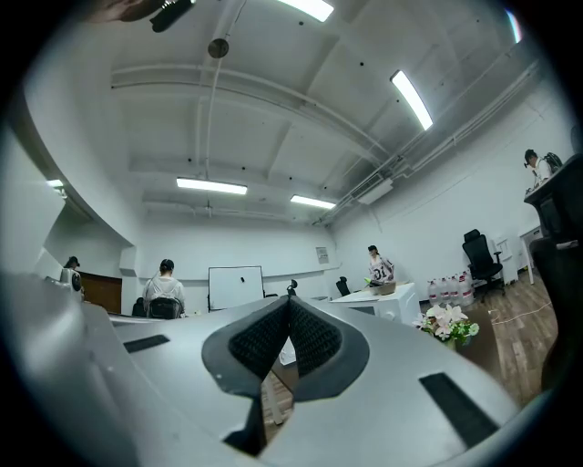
How far away does the microwave at (393, 300) sit from the point where this was shot? Answer in feet. 1.6
Estimate depth: the point at (363, 265). Answer in feet. 13.0
What's the z-distance of the point at (177, 233) from the camera? Answer in feet. 9.5
I'm wondering how far the microwave at (393, 300) is from the point at (207, 264). Answer in feet. 11.7
Distance between the point at (238, 154) and the point at (231, 129) please
Answer in feet. 1.7
What depth would a depth sensor at the camera report for the point at (231, 129)? Answer in feet. 6.5
